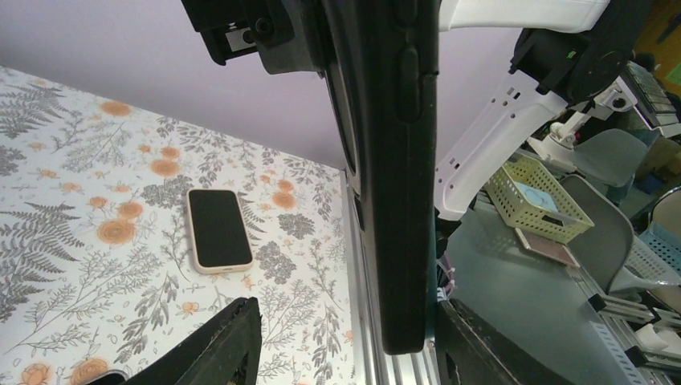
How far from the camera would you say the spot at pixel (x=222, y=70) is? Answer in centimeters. Roughly 66.6 cm
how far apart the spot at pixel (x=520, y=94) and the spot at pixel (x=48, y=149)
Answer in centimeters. Roughly 62.7 cm
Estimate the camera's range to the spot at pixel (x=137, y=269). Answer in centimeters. Roughly 40.6 cm
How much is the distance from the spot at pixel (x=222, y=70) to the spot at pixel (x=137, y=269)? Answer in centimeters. Roughly 41.6 cm
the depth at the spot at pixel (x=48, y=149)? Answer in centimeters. Roughly 48.7 cm
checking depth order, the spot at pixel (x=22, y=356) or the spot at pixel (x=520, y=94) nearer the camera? The spot at pixel (x=22, y=356)
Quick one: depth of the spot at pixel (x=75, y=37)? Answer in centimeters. Roughly 61.4 cm
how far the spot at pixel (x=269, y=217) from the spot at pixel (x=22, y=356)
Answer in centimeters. Roughly 31.9 cm
